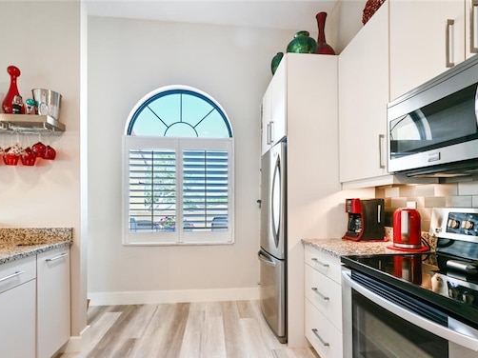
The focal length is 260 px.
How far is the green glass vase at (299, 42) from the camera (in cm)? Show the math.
Edge pixels: (286, 46), (316, 46)
Actual size ≈ 25.7 cm
Size in pixels = 316 - 286 = 30 px
Depth = focal length * actual size / size in pixels = 260 * 25.7 / 30 = 222.7 cm
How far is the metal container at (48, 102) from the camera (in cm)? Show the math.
Edge pixels: (32, 89), (58, 120)
Actual size ≈ 30.0 cm
Size in pixels = sqrt((58 - 32)^2 + (120 - 89)^2) = 40 px
Depth = focal length * actual size / size in pixels = 260 * 30.0 / 40 = 195.0 cm
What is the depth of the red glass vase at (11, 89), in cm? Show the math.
Edge pixels: (15, 65), (9, 113)
Actual size ≈ 36.1 cm
Size in pixels = sqrt((15 - 9)^2 + (113 - 65)^2) = 48 px
Depth = focal length * actual size / size in pixels = 260 * 36.1 / 48 = 195.5 cm
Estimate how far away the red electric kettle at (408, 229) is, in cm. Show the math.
Edge pixels: (407, 207), (407, 251)
Actual size ≈ 25.8 cm
Size in pixels = 251 - 207 = 44 px
Depth = focal length * actual size / size in pixels = 260 * 25.8 / 44 = 152.5 cm
